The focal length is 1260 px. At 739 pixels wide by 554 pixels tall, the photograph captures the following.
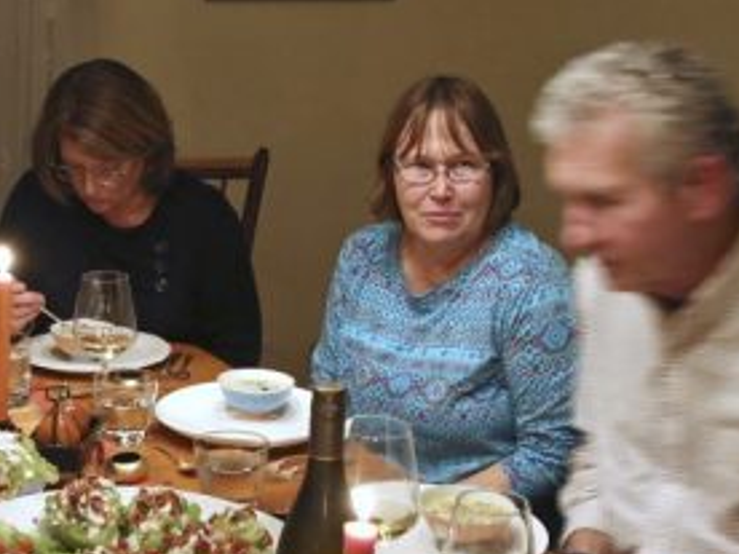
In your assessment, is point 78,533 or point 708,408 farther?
point 708,408

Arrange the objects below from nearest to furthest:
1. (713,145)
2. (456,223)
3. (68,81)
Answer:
(713,145) < (456,223) < (68,81)

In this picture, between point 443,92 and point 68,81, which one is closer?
point 443,92

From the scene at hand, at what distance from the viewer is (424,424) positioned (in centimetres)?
228

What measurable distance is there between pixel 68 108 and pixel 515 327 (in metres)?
1.13

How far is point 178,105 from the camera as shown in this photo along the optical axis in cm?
418

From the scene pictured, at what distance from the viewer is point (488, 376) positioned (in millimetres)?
2264

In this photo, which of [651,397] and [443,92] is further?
[443,92]

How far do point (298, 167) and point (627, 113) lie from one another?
9.28ft

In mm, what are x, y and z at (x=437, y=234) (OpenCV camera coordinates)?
(114, -76, 2294)

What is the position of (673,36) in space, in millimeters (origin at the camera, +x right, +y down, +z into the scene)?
(1000, -814, 4505)

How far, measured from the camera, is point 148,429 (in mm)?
1965

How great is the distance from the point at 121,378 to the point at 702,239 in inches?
41.2

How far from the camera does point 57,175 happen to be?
277 cm

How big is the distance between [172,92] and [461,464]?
2259mm

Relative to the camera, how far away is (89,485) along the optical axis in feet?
4.76

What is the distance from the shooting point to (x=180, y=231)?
112 inches

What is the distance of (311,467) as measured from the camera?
1251 mm

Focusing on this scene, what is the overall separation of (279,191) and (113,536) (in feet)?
10.3

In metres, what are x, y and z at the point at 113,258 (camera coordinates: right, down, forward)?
(-0.58, -0.04, 2.80)

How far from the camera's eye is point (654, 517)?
1774 mm

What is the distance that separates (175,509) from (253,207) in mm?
2142

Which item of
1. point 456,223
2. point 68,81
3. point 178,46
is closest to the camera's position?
point 456,223
